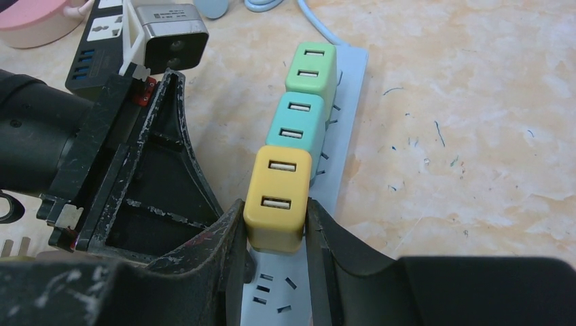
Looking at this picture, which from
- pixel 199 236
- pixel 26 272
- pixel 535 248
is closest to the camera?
pixel 26 272

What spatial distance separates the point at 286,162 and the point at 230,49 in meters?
0.214

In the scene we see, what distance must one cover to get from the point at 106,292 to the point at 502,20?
0.370 m

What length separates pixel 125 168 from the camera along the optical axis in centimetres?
13.2

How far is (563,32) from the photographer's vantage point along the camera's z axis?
26.4cm

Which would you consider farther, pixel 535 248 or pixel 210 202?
pixel 535 248

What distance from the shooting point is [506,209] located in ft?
0.644

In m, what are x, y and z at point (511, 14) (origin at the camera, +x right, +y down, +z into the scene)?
(0.217, -0.147, 0.283)

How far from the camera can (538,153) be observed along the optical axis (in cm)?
21.2

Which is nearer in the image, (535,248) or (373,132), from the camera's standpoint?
(535,248)

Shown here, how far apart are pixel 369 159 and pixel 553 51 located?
7.84 inches

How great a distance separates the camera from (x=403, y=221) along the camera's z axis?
0.200 metres

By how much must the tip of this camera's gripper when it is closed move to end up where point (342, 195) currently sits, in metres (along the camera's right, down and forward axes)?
(0.043, 0.002, 0.065)

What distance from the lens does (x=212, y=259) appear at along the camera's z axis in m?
0.075

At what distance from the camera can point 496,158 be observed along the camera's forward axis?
0.703 ft

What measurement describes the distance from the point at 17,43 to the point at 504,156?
1.644ft

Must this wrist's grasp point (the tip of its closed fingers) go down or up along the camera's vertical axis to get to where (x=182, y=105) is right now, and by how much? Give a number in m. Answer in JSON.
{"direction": "up", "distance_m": 0.052}

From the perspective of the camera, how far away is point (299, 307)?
15.7 centimetres

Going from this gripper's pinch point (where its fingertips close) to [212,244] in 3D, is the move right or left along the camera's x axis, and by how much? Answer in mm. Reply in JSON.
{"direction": "left", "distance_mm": 19}

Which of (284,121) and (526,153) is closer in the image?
(284,121)

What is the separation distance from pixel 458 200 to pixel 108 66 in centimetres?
30.9

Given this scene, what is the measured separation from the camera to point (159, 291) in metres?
0.045

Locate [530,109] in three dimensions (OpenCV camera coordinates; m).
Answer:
(0.192, -0.044, 0.231)

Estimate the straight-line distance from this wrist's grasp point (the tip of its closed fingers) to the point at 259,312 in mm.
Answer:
61

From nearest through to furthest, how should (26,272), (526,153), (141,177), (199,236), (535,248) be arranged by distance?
(26,272)
(199,236)
(141,177)
(535,248)
(526,153)

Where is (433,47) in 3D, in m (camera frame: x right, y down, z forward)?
(0.136, -0.110, 0.273)

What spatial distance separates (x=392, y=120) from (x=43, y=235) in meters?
0.289
